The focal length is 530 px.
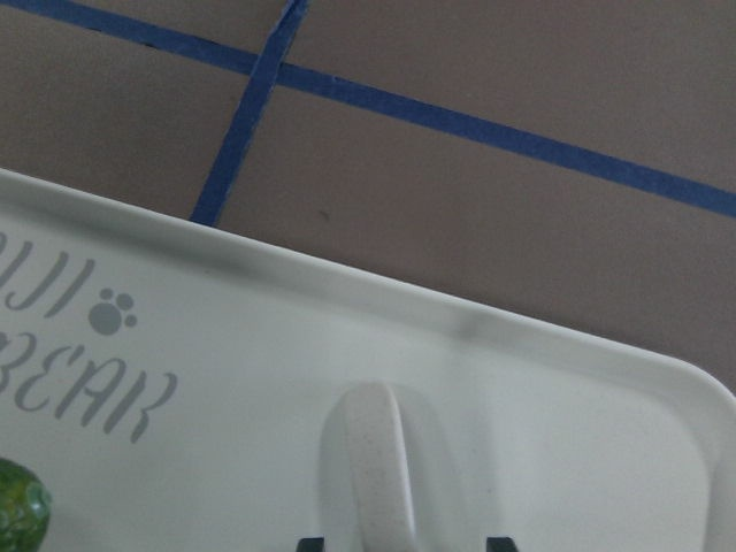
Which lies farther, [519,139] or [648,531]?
[519,139]

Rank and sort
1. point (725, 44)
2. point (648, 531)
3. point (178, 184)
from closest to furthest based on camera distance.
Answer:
1. point (648, 531)
2. point (178, 184)
3. point (725, 44)

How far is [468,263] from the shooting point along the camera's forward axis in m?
0.190

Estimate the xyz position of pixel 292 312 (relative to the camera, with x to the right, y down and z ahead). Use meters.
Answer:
(-0.026, 0.011, 0.182)

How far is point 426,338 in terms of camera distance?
18.0 cm

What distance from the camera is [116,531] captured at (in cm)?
16.3

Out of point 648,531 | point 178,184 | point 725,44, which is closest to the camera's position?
point 648,531

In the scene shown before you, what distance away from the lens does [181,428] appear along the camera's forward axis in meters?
0.171

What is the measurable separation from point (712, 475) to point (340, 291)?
0.435 feet

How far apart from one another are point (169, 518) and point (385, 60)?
18.0 cm

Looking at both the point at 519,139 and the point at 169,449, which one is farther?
the point at 519,139

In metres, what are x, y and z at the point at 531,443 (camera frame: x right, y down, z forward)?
(0.053, 0.053, 0.172)

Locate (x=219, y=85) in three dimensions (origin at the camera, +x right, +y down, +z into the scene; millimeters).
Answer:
(-57, -74, 205)

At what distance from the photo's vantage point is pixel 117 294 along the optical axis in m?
0.181

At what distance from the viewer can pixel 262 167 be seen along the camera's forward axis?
0.197 m

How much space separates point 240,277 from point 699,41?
20.6cm

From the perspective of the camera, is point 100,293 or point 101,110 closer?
point 100,293

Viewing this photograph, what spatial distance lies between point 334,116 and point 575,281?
0.353 ft

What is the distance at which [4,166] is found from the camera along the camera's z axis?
0.638ft

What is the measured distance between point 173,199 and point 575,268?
146 millimetres

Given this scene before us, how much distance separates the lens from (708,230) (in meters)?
0.196

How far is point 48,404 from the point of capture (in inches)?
6.75

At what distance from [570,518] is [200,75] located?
20.4 centimetres
